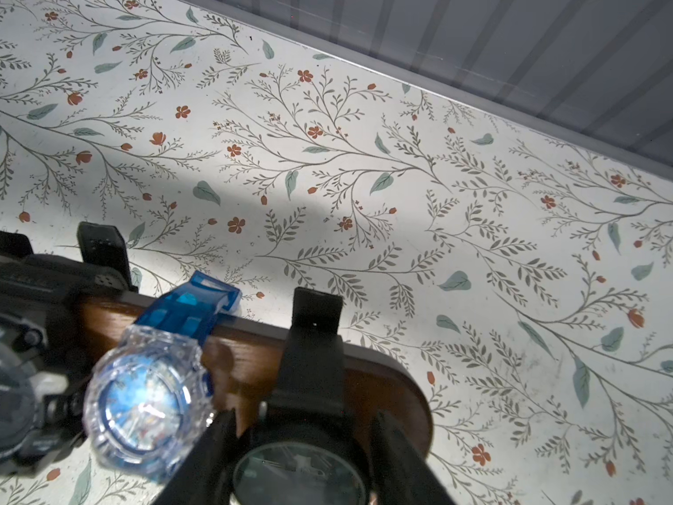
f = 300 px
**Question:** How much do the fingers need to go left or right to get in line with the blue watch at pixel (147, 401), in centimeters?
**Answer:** 4.8 centimeters left

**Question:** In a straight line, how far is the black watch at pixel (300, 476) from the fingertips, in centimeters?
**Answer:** 1.7 centimeters

